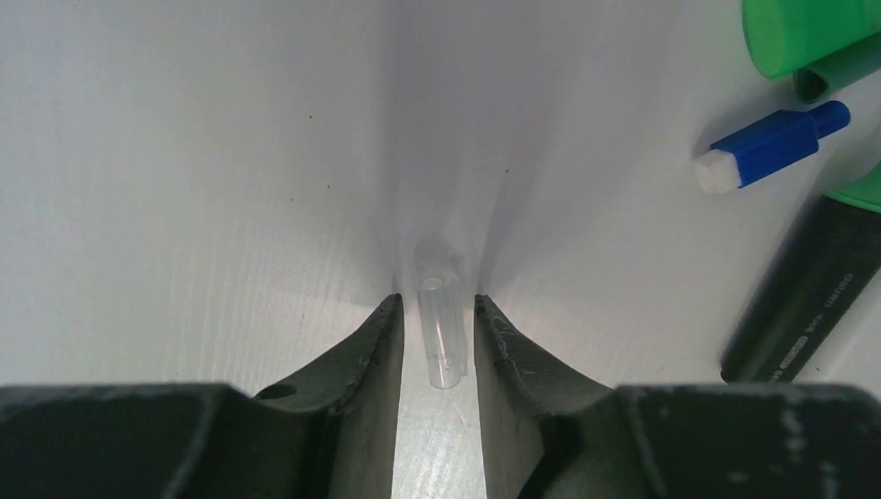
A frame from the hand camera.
Zoomed in at the bottom of this image and scrolling up, which of the blue cap seen at column 774, row 148 or the green cap seen at column 805, row 31 comes into view first?
Answer:
the blue cap
Which way should the green cap seen at column 805, row 31 slide to get farther from the centre of the photo, right or left?
Answer:
right
